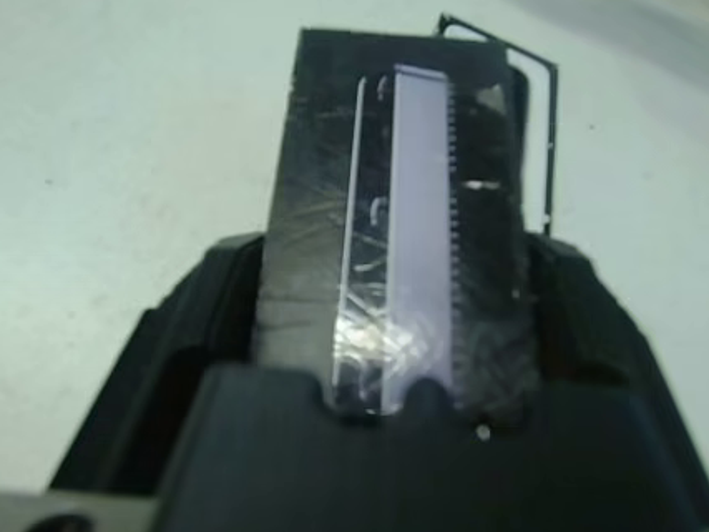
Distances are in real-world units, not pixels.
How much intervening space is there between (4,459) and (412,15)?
0.21 metres

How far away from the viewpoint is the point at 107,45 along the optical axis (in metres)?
0.16

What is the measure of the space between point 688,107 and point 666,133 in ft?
0.12

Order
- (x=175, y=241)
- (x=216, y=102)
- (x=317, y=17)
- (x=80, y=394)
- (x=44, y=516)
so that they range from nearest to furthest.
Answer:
(x=44, y=516) < (x=80, y=394) < (x=175, y=241) < (x=216, y=102) < (x=317, y=17)

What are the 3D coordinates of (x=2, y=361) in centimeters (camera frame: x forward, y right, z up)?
(11.3, -7.8, -2.1)

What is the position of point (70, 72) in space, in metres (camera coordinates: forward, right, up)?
(0.152, -0.083, 0.057)

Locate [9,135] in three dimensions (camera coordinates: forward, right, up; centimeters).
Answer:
(13.8, -9.2, 3.5)

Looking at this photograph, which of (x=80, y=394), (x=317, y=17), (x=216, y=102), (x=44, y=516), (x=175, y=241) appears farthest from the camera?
(x=317, y=17)

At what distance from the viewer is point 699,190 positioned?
0.722ft

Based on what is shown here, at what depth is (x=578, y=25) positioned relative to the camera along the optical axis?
0.830 ft

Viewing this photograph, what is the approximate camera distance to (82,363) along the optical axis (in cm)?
11.7

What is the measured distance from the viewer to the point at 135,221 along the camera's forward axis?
13.7 centimetres

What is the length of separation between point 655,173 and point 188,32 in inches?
7.88

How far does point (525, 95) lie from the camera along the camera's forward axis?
17.7 centimetres

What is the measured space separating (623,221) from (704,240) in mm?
45

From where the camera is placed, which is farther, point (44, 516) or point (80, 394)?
point (80, 394)

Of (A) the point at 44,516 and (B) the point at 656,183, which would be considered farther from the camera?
(B) the point at 656,183

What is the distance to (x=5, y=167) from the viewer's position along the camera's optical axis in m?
0.13

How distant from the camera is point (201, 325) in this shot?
0.261 ft

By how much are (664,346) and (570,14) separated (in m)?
0.18

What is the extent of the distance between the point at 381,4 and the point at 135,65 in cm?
10.6

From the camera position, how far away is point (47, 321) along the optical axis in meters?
0.12

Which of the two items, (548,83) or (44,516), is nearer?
(44,516)
